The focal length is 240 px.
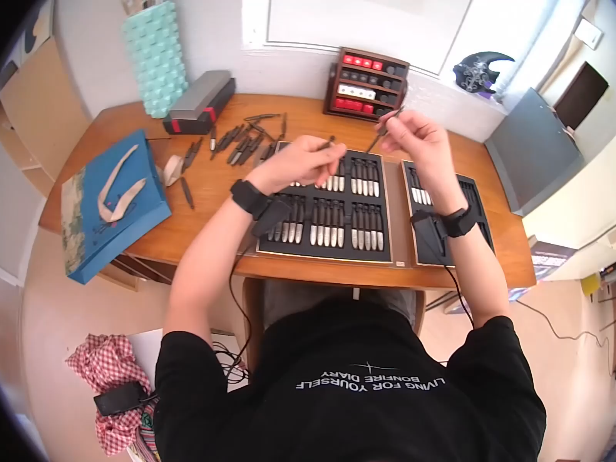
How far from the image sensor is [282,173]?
31.7 centimetres

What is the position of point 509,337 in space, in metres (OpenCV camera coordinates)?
(0.280, 0.154, 0.218)

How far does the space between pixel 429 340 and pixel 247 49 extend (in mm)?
1261

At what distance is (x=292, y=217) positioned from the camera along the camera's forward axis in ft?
1.324

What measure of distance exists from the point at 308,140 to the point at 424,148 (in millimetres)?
162

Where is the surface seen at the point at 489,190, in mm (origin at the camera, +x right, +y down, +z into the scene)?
(496, -113, 503)

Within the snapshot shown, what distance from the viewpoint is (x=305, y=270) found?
374 mm

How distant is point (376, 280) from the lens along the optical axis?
388 millimetres

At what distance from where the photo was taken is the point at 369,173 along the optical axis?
1.511 ft

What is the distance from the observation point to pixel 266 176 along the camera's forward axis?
12.51 inches

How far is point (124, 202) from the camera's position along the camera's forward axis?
335 millimetres

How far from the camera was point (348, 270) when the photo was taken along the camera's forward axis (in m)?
0.380

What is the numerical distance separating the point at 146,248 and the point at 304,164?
1.073 ft

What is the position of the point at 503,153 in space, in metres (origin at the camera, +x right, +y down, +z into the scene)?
(0.605, -0.245, 0.524)

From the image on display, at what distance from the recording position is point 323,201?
425mm

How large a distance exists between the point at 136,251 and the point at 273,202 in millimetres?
298

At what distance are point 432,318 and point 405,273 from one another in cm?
83.7

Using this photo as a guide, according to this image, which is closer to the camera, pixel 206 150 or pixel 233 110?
pixel 206 150

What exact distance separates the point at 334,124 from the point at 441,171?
360mm
